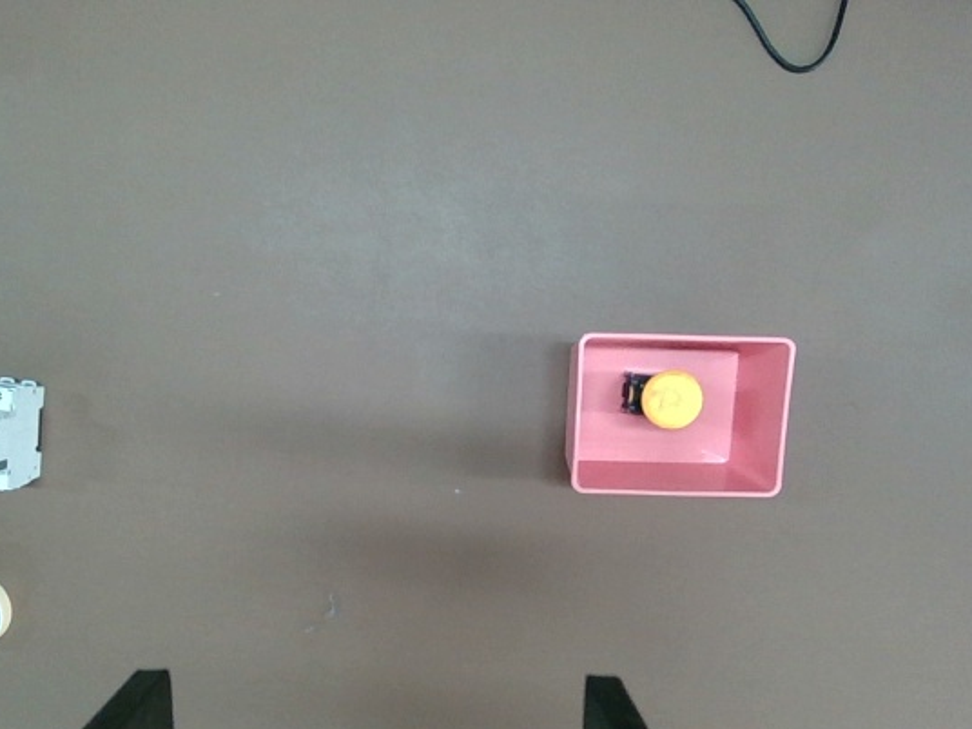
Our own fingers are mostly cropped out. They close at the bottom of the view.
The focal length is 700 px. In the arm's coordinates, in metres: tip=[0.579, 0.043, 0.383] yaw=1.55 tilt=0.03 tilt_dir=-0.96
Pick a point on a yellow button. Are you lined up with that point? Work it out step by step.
Yellow button: at (673, 398)
Spot straight below the gripper: (423, 448)
Gap right in the picture ≈ 0.167 m
Gap up in the picture ≈ 0.043 m
Picture right, in the arm's axes = (cos(yaw), sin(yaw)) = (cos(1.55), sin(1.55)) = (0.021, 1.000)
Picture up, in the arm's axes = (-sin(yaw), cos(yaw)) = (-1.000, 0.021)
Move = gap right × picture right + gap up × picture up = 0.167 × (0.021, 1.000) + 0.043 × (-1.000, 0.021) = (-0.039, 0.168) m
New position = tip + move = (0.579, 0.043) + (-0.039, 0.168) = (0.540, 0.211) m
Length of the move = √((-0.039)² + 0.168²) = 0.172 m
Lined up (within 0.02 m)? 0.172 ≥ 0.02, so no
